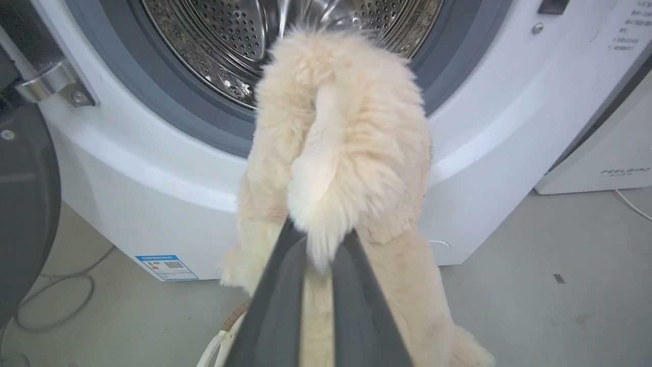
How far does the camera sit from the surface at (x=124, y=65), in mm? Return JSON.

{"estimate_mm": 205}

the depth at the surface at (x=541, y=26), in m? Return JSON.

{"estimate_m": 0.197}

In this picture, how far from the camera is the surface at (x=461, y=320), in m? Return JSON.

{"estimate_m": 0.456}

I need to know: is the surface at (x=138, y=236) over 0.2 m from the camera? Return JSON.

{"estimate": true}

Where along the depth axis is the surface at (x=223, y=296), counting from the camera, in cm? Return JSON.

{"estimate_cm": 49.3}

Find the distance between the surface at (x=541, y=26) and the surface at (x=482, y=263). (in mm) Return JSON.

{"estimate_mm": 486}

